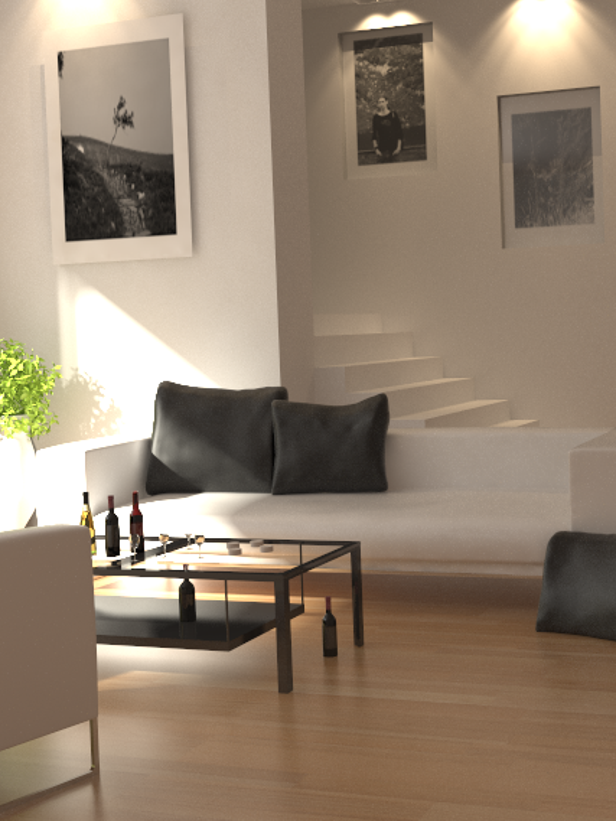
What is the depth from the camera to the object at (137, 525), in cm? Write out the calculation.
Edge pixels: (134, 491), (138, 560)
Real span across the view ≈ 27.5 cm
Span in pixels = √((138 - 134)² + (560 - 491)²) = 69 px
Focal length ≈ 1280 px
Depth = focal length × real span / span in pixels = 1280 × 27.5 / 69 = 510.1 cm
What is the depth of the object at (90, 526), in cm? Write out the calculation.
Edge pixels: (83, 492), (93, 554)
Real span across the view ≈ 25.2 cm
Span in pixels = √((93 - 83)² + (554 - 492)²) = 63 px
Depth = focal length × real span / span in pixels = 1280 × 25.2 / 63 = 512.0 cm
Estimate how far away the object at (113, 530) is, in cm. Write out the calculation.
Edge pixels: (112, 495), (112, 557)
Real span across the view ≈ 24.5 cm
Span in pixels = 557 - 495 = 62 px
Depth = focal length × real span / span in pixels = 1280 × 24.5 / 62 = 505.8 cm
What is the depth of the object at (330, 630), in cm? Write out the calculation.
Edge pixels: (328, 596), (330, 657)
Real span across the view ≈ 24.1 cm
Span in pixels = √((330 - 328)² + (657 - 596)²) = 61 px
Depth = focal length × real span / span in pixels = 1280 × 24.1 / 61 = 505.7 cm
